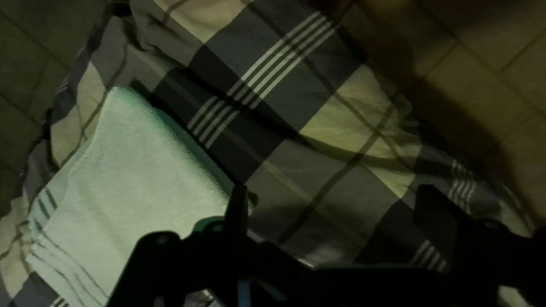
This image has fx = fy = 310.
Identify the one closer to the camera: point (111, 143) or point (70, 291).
Point (111, 143)
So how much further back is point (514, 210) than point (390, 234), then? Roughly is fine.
About 4 inches
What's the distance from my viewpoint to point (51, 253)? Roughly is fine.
About 19 inches
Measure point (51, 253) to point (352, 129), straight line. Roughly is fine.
About 19 inches
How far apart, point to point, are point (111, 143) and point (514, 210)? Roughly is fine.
About 23 inches
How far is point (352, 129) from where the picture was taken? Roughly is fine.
About 15 inches
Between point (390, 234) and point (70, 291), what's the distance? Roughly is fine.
About 20 inches
